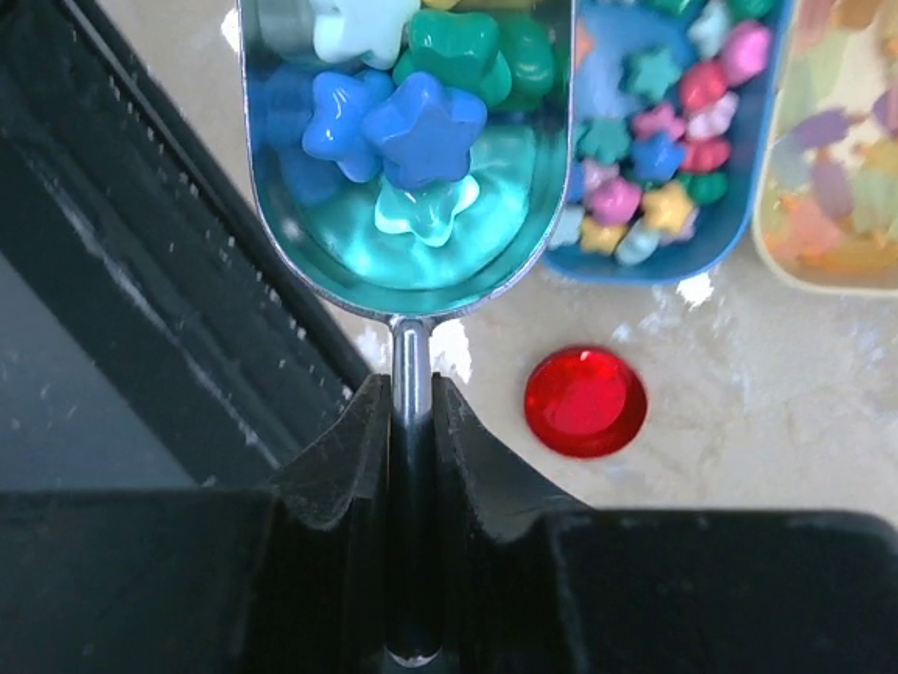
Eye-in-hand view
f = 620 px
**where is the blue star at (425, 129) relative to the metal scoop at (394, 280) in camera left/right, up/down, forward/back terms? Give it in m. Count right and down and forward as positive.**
[+0.006, -0.026, -0.008]

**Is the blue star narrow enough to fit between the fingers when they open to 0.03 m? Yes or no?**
yes

